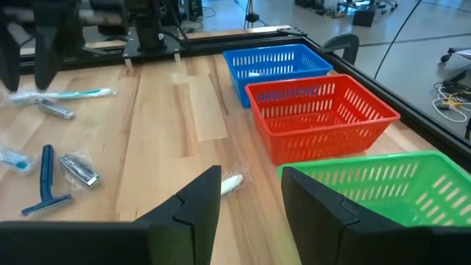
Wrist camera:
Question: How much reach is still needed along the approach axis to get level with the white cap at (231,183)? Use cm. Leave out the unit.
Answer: 12

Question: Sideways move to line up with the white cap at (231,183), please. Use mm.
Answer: left: 13

